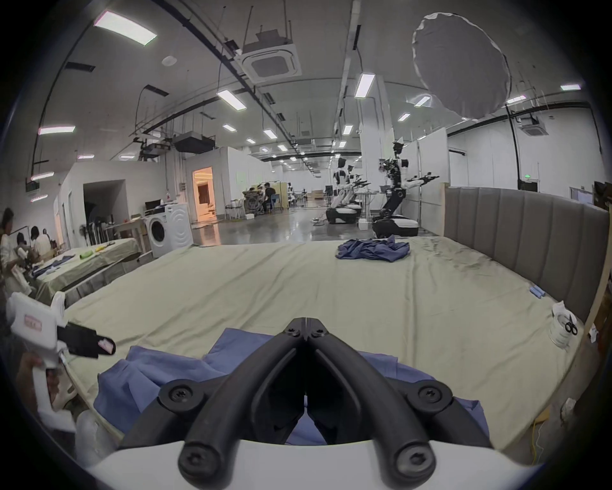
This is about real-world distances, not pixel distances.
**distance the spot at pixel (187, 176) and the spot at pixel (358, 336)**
9.04 metres

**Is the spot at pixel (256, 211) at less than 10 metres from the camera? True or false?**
true

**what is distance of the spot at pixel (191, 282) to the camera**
0.62 metres

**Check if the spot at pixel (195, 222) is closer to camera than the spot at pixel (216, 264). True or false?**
false

